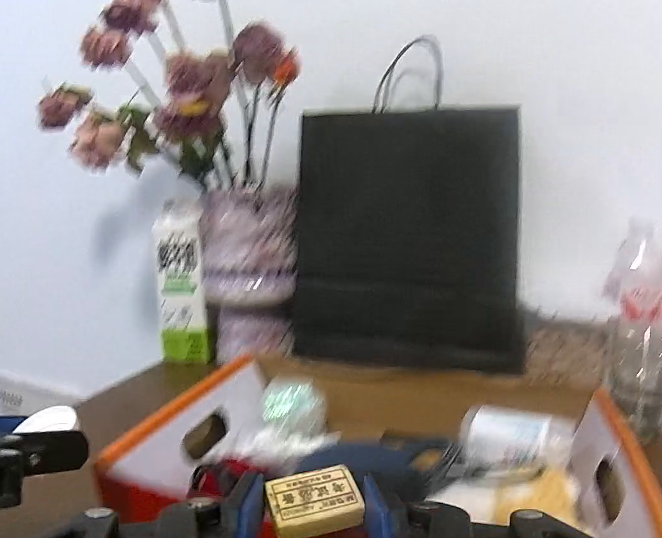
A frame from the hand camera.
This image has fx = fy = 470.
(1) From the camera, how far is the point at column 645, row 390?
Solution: Roughly 41.0 cm.
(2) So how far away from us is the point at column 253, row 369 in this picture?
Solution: The camera is 44.6 cm from the point at column 253, row 369.
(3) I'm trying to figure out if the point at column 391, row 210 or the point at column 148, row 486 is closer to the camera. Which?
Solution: It's the point at column 148, row 486.
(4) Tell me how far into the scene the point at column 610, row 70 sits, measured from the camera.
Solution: 50.0 cm.
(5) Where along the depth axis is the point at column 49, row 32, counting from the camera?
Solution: That's 83.1 cm.
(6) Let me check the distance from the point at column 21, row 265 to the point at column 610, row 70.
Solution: My estimate is 117.8 cm.
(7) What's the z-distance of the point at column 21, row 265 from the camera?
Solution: Maybe 93.4 cm.
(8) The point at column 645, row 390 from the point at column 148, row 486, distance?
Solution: Around 47.6 cm.
